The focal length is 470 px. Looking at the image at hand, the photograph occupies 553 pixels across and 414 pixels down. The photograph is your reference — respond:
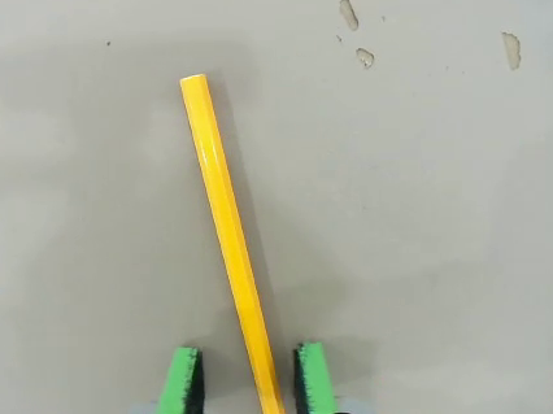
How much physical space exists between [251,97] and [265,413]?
0.108 m

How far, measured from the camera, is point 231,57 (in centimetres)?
13.5

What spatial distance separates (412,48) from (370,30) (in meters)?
0.014

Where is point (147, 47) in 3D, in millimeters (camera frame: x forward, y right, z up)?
(131, -37, 48)

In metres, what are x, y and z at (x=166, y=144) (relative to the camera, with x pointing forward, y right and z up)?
(0.138, -0.033, 0.019)

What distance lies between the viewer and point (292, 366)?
158mm

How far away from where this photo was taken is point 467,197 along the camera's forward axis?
151 mm

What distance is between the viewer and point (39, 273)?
5.58 inches

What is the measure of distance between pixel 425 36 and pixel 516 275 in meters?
0.092

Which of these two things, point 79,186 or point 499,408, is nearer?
point 79,186

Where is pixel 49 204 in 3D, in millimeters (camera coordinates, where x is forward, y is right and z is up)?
(138, -72, 2)

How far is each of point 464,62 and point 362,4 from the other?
0.038 meters

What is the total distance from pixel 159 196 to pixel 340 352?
0.082 metres

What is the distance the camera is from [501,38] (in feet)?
0.461

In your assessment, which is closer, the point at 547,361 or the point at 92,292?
the point at 92,292

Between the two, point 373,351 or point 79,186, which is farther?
point 373,351

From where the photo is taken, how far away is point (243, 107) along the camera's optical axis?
0.453 feet

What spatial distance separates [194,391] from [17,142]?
9.5 centimetres

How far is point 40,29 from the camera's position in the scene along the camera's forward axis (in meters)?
0.126

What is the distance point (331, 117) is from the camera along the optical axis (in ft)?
0.464

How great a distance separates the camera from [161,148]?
13.8 centimetres
